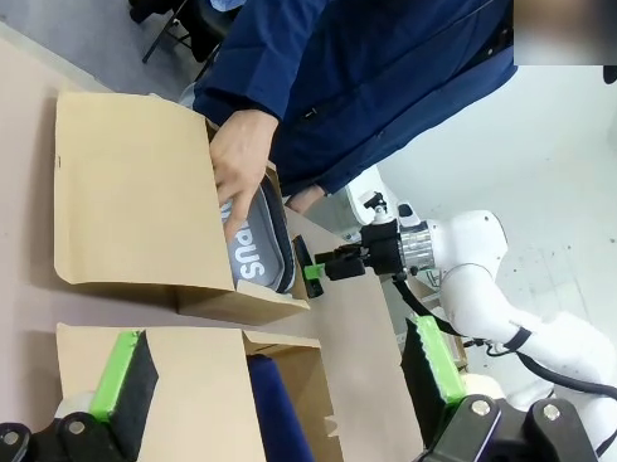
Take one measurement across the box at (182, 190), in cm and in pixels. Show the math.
Real size ≈ 23.8 cm
Edge pixels: (177, 306), (186, 109)
Apparent size = √((186 - 177)² + (306 - 109)²) = 197 px
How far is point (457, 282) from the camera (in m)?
0.698
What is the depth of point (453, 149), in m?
3.233
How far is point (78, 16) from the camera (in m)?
1.774
